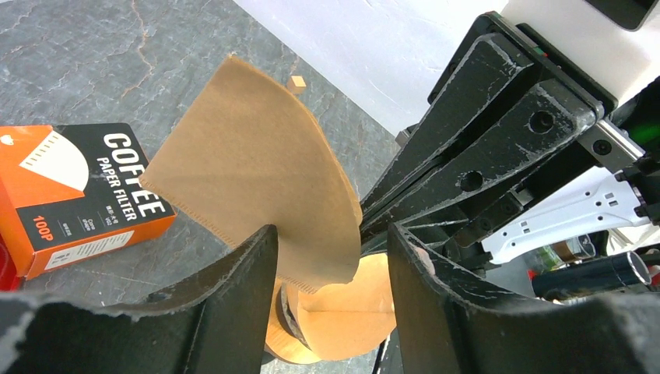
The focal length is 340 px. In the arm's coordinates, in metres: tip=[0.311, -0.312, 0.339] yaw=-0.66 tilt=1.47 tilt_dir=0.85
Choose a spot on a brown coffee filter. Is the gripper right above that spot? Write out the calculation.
Brown coffee filter: at (243, 167)
Where the gripper would land: (194, 338)
Offset right in the picture ≈ -0.043 m (as if seen from straight overhead; perspective puts the point's pixel right of the landing spot)
Offset up in the picture ≈ 0.015 m
Picture right, in the arm's axes = (cos(yaw), sin(yaw)) = (cos(-0.66), sin(-0.66)) = (0.790, -0.613)
Picture up, in the arm's axes = (-sin(yaw), cos(yaw)) = (0.613, 0.790)
Move = offset right × picture right + offset up × picture up = -0.043 × (0.790, -0.613) + 0.015 × (0.613, 0.790) = (-0.025, 0.038) m
New position = tip + move = (0.311, -0.312) + (-0.025, 0.038) = (0.286, -0.274) m
Length of the move = √((-0.025)² + 0.038²) = 0.045 m
Lined up (within 0.02 m)? 0.045 ≥ 0.02, so no
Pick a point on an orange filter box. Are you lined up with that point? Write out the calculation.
Orange filter box: at (78, 210)
Where the gripper would land: (194, 338)
Offset right in the picture ≈ -0.140 m
Offset up in the picture ≈ 0.093 m
Picture right, in the arm's axes = (cos(yaw), sin(yaw)) = (cos(-0.66), sin(-0.66)) = (0.790, -0.613)
Picture up, in the arm's axes = (-sin(yaw), cos(yaw)) = (0.613, 0.790)
Move = offset right × picture right + offset up × picture up = -0.140 × (0.790, -0.613) + 0.093 × (0.613, 0.790) = (-0.054, 0.159) m
New position = tip + move = (0.311, -0.312) + (-0.054, 0.159) = (0.257, -0.153) m
Length of the move = √((-0.054)² + 0.159²) = 0.168 m
Lined up (within 0.02 m)? 0.168 ≥ 0.02, so no
